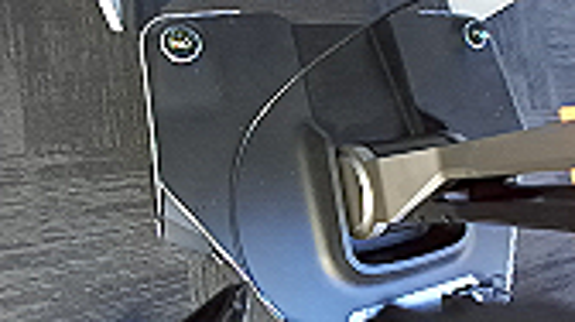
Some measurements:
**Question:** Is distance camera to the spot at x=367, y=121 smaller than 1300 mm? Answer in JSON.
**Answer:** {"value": true}

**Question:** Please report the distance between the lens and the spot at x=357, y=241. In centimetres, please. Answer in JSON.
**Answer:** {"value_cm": 47.0}

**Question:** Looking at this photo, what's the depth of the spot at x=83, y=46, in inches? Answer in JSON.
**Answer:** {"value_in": 25.5}

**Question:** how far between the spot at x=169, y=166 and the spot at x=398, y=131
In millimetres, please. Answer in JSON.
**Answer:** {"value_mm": 373}

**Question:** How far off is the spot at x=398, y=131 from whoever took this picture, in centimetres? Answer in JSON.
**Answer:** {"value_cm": 52.5}

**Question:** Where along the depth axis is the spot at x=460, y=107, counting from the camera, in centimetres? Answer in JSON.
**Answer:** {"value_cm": 54.5}

